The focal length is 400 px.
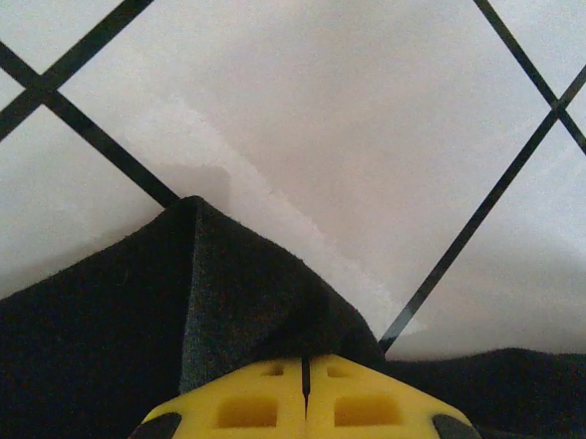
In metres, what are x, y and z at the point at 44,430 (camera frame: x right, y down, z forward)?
(-0.051, 0.043, 0.079)

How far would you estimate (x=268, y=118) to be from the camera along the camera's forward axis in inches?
3.73

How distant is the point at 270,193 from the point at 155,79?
36 millimetres

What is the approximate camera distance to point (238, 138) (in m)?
0.093

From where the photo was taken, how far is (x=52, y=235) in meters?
0.082

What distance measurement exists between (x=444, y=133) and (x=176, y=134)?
72mm

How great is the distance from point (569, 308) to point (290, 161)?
0.104 metres

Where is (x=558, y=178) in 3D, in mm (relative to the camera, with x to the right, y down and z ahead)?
(84, -13, 123)

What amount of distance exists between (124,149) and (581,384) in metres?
0.131

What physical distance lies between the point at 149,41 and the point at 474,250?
101 mm

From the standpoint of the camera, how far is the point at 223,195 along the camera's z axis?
0.092m

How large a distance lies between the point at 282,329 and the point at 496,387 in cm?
6.4

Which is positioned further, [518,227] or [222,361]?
[518,227]

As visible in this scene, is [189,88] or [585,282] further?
[585,282]

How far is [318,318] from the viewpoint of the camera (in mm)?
87

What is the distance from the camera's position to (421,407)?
0.064 m

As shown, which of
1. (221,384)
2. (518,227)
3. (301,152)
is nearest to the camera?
(221,384)

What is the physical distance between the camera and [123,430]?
0.084 m

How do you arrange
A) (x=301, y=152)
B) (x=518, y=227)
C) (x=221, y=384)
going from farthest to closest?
(x=518, y=227), (x=301, y=152), (x=221, y=384)

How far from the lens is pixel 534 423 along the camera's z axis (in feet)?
0.334

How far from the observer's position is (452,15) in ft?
0.359

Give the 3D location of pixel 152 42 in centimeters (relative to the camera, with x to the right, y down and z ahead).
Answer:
(-3.1, -3.9, 8.7)

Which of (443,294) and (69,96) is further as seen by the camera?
(443,294)
